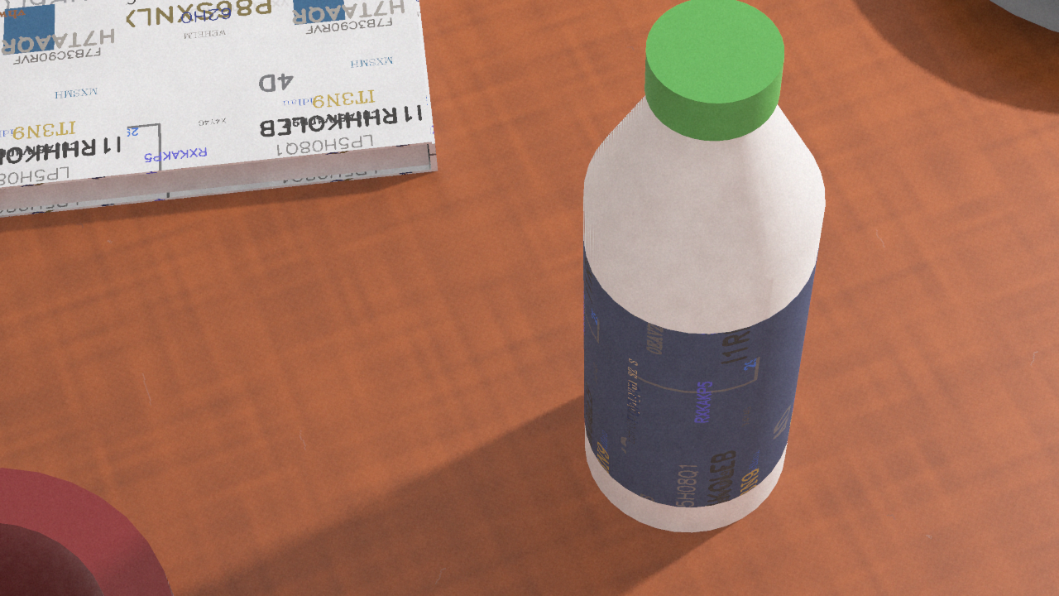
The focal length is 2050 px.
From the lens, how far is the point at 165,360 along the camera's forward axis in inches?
23.91

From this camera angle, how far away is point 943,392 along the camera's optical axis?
0.59 meters

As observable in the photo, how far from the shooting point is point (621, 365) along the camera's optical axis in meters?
0.51

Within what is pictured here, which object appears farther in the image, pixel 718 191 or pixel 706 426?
pixel 706 426

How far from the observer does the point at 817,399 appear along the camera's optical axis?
23.40 inches

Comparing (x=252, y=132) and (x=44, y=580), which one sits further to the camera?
(x=252, y=132)

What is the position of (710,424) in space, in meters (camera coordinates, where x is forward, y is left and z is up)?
(0.522, -0.046, -0.032)

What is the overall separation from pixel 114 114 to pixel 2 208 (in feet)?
0.15

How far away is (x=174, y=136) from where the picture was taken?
0.64 metres

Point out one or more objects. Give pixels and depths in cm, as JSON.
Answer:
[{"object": "bottle", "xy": [698, 275], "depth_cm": 47.0}]

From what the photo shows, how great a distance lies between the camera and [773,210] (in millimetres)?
466

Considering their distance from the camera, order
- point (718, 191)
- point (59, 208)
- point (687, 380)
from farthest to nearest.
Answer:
point (59, 208) > point (687, 380) > point (718, 191)

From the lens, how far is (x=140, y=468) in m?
0.59

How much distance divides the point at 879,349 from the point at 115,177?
238mm

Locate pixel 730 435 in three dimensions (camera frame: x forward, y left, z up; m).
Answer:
(0.529, -0.052, -0.036)

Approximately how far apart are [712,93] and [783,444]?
0.15 m

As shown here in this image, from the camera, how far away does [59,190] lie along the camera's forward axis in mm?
633

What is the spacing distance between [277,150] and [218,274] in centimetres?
4.2
